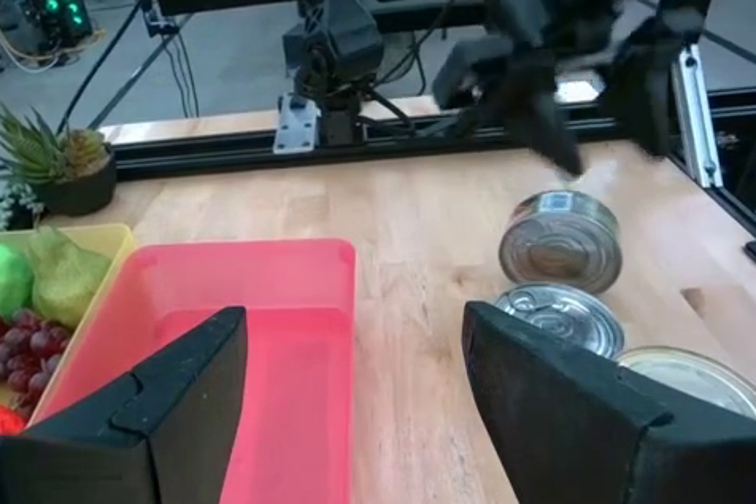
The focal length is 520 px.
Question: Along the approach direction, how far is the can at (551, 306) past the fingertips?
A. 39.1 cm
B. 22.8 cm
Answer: B.

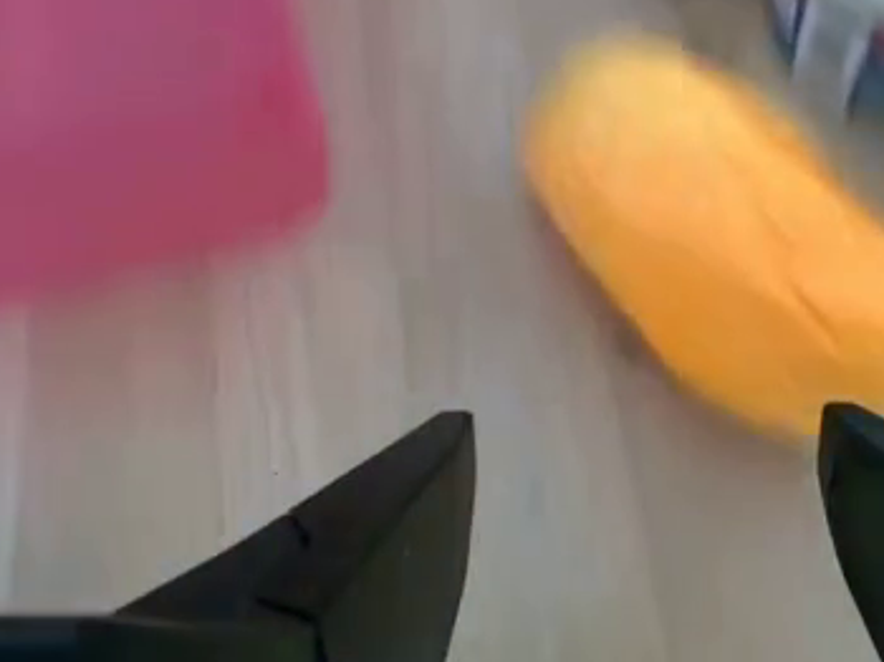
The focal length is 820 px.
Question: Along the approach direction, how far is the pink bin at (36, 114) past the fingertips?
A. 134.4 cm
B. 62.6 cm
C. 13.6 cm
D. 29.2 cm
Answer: C.

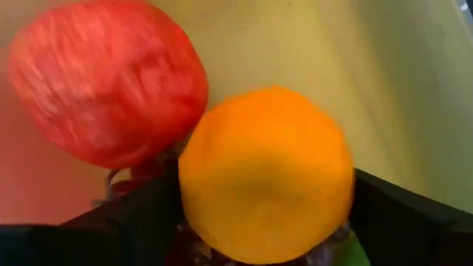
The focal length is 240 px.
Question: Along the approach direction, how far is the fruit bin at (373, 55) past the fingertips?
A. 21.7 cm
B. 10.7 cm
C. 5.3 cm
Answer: C.

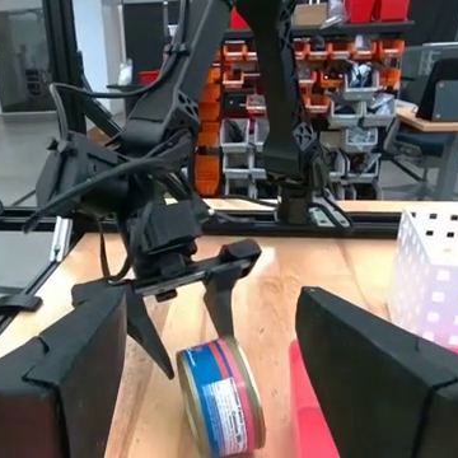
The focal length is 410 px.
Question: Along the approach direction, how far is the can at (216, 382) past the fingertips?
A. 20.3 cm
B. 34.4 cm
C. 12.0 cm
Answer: C.

